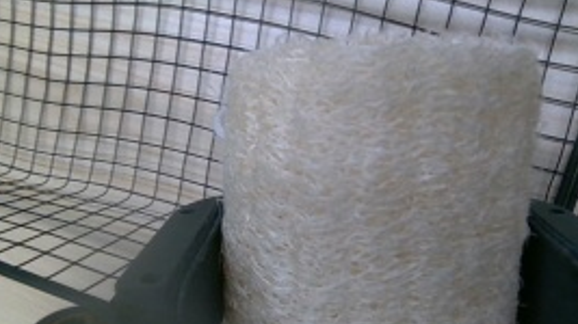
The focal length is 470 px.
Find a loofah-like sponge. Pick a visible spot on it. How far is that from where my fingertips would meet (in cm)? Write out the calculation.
Where the fingertips would meet: pixel (361, 227), depth ≈ 11.2 cm
Loofah-like sponge: pixel (375, 255), depth ≈ 7.2 cm
Forward = object depth − fingertip depth = 7.2 − 11.2 = -4.0 cm
Right of the fingertips ≈ -0.1 cm
Down from the fingertips ≈ 0.2 cm
Total distance = √(forward² + right² + down²) = √((-4.0)² + (-0.1)² + 0.2²) = 4.0 cm
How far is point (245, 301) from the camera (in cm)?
8.2
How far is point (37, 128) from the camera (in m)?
0.25
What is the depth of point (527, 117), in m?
0.07
